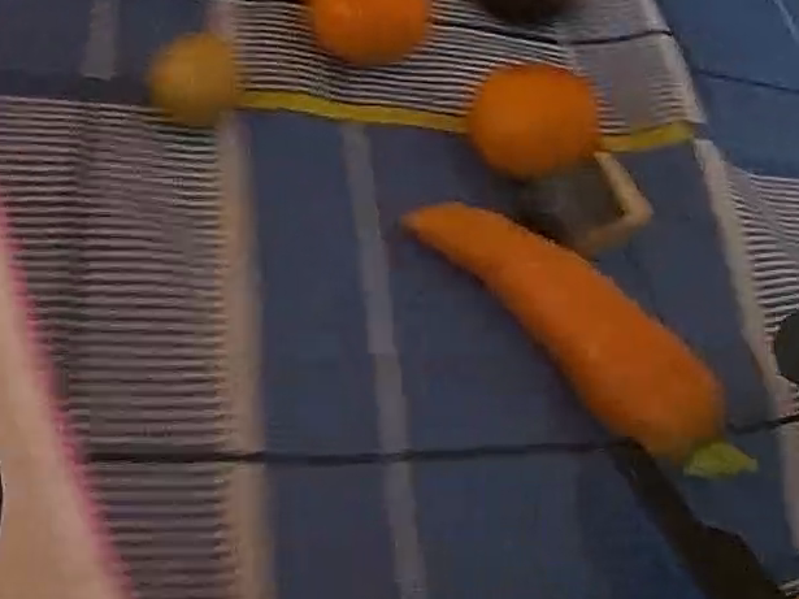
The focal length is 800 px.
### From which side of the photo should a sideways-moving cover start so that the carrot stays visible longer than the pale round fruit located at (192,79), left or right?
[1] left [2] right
1

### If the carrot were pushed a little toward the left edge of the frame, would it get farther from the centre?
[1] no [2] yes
1

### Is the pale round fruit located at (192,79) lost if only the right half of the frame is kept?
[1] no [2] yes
2

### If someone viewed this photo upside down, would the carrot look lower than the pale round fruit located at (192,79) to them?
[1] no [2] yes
1

